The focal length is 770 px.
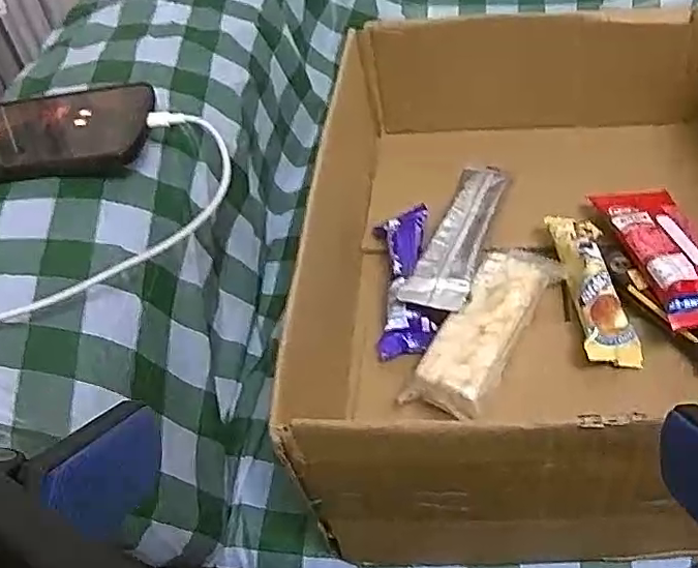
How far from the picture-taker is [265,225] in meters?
0.575

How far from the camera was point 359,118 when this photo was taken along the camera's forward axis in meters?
0.536

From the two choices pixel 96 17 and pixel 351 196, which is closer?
pixel 351 196

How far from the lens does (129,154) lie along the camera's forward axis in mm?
428

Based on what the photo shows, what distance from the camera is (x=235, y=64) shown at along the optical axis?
1.841ft

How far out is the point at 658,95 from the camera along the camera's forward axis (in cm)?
54.1

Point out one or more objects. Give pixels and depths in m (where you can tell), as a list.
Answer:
- white charging cable (76, 289)
- phone (39, 136): 0.444 m
- pale bar (479, 334): 0.427 m
- red pack (675, 262): 0.430 m

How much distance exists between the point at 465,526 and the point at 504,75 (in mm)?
340

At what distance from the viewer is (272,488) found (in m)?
0.448

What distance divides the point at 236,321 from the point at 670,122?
36.3 centimetres

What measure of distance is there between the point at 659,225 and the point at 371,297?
192 mm

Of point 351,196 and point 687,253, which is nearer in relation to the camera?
point 687,253

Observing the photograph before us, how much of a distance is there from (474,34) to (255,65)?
0.173 m

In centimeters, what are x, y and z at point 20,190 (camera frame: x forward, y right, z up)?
(42.5, -19.6, 5.2)

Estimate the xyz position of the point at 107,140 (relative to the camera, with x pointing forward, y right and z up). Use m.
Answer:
(0.433, -0.144, 0.082)

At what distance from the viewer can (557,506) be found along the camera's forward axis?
0.342 m

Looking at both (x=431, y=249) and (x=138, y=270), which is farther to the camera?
(x=431, y=249)

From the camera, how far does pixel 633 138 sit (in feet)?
1.828
